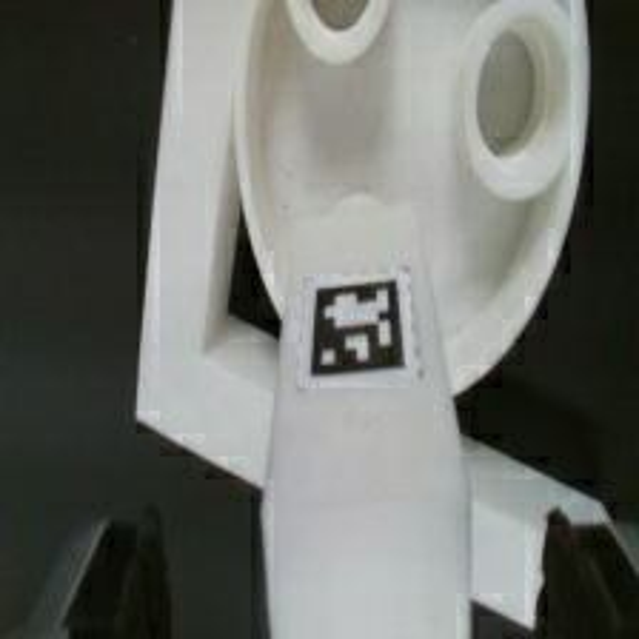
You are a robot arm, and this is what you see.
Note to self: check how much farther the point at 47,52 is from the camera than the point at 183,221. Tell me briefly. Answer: The depth of the point at 47,52 exceeds that of the point at 183,221 by 2.6 cm.
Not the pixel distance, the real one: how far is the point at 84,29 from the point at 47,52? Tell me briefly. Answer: Going straight from the point at 84,29 to the point at 47,52 covers 1.6 cm.
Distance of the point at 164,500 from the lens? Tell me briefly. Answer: Measured from the camera, the point at 164,500 is 19.2 cm away.
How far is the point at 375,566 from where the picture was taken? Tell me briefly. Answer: The range from the camera to the point at 375,566 is 8.4 cm.
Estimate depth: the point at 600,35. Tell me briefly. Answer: The camera sees the point at 600,35 at a depth of 15.0 cm.
